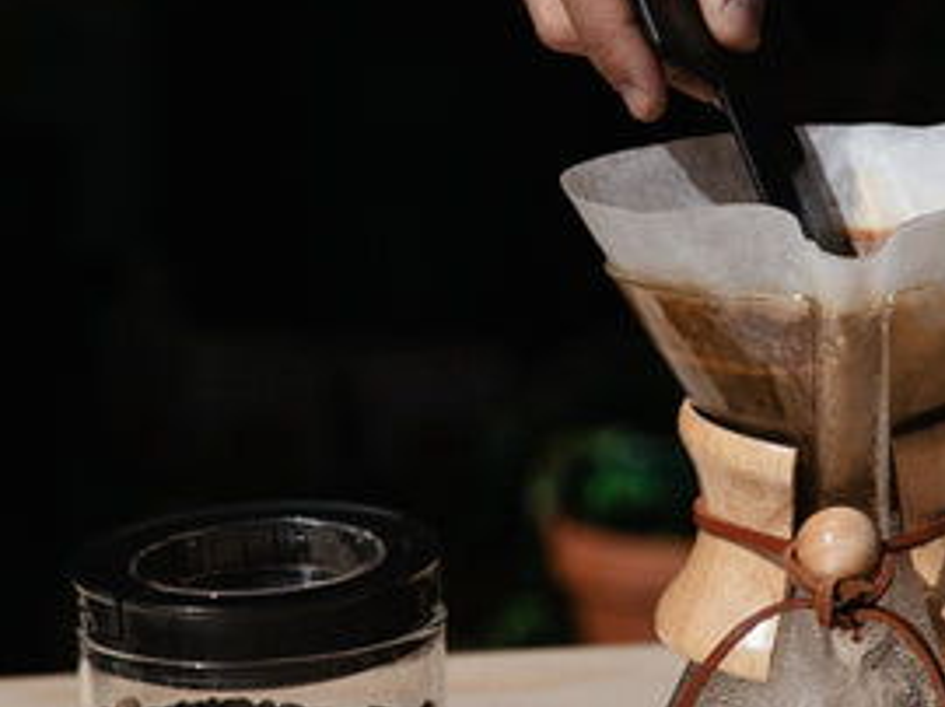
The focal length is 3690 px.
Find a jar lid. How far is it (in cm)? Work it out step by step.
Location: (257, 582)
Edge pixels: (78, 596), (439, 572)
Apparent span = √((439 − 78)² + (596 − 572)²) = 362 px
True span ≈ 10.3 cm
Depth = focal length × true span ÷ apparent span = 3690 × 10.3 ÷ 362 = 105.0 cm
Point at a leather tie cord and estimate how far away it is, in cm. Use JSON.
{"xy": [834, 617], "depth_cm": 101.9}
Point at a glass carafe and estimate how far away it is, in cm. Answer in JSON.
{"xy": [848, 652], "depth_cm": 103.8}
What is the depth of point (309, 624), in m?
1.03
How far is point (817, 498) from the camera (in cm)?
103.9
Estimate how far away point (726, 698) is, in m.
1.06
